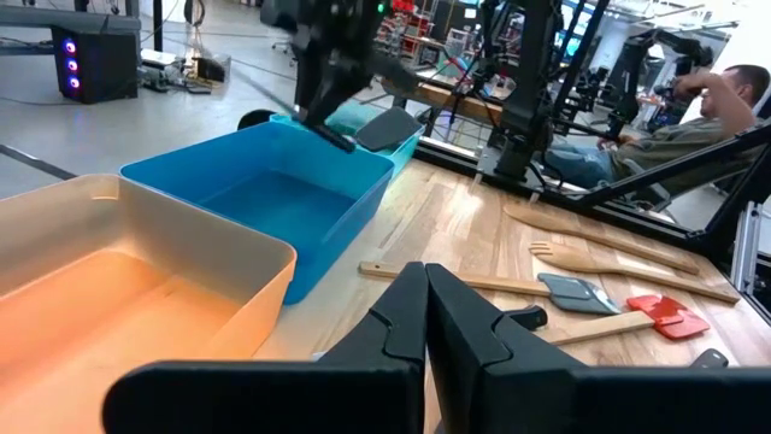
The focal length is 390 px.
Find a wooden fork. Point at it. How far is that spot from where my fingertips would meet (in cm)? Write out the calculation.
Where the fingertips would meet: at (424, 289), depth ~ 11.0 cm
Wooden fork: at (569, 258), depth ~ 53.0 cm
Forward = object depth - fingertip depth = 53.0 - 11.0 = 42.0 cm
Right of the fingertips ~ 23.6 cm
Down from the fingertips ~ 3.2 cm
Distance = sqrt(forward**2 + right**2 + down**2) = sqrt(42.0**2 + 23.6**2 + 3.2**2) = 48.3 cm
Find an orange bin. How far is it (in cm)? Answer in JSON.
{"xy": [142, 282], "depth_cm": 30.7}
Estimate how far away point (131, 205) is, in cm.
30.5
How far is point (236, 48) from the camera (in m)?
4.947
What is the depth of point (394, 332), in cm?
6.7
